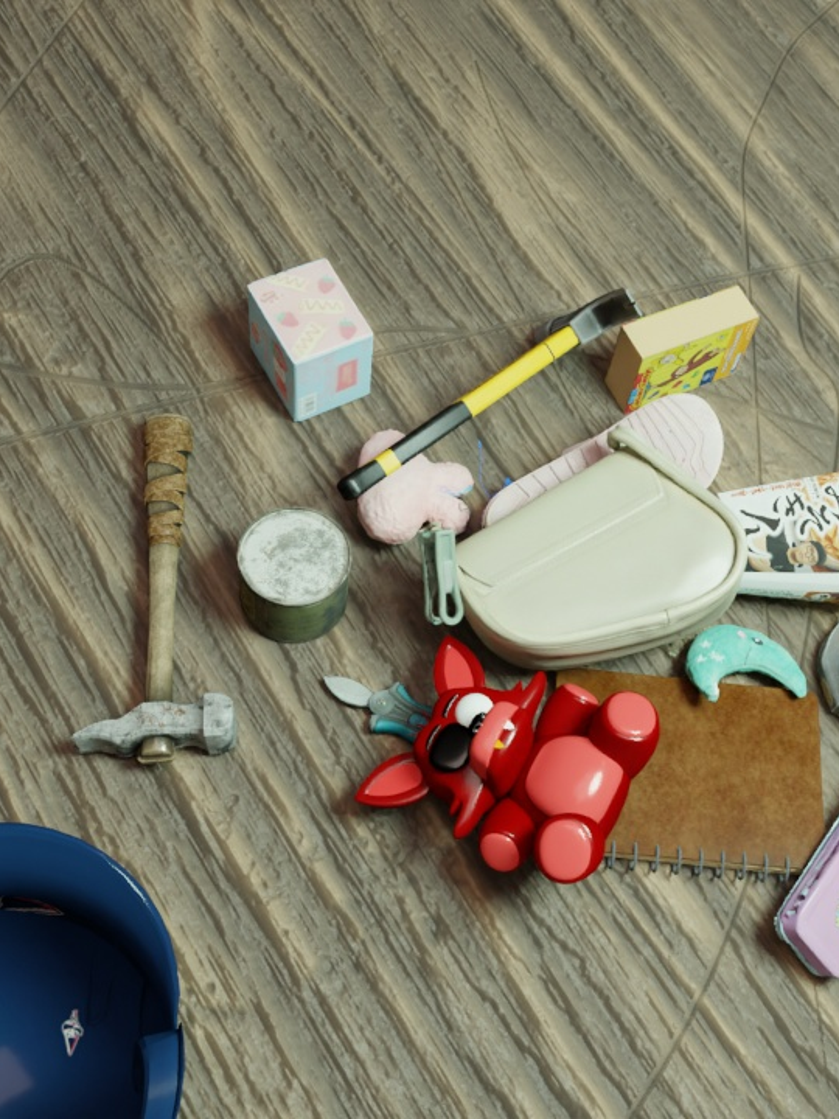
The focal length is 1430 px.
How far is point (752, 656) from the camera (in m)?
1.197
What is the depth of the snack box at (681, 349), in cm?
133.3
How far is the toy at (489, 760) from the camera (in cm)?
108.7
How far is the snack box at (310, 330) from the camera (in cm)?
126.7
